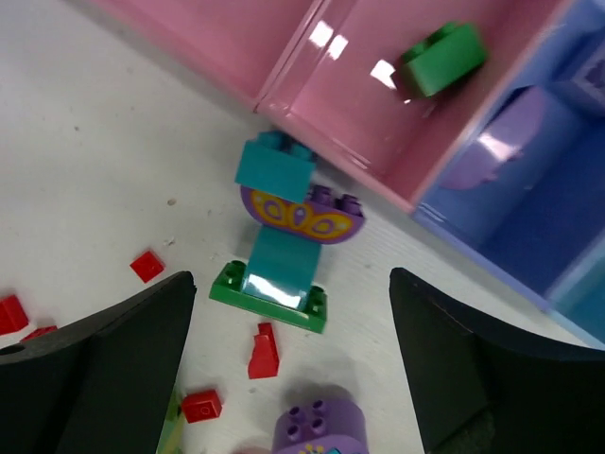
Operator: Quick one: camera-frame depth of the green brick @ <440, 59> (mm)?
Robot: Close to 171mm.
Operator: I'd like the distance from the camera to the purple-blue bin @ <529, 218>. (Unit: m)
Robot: The depth is 0.201m.
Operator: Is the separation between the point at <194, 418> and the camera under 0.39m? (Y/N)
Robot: Y.
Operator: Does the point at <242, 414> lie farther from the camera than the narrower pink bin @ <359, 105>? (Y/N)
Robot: Y.
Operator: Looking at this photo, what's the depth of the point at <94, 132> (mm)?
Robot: About 223mm from the camera.
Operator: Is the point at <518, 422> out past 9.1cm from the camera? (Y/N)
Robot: N.
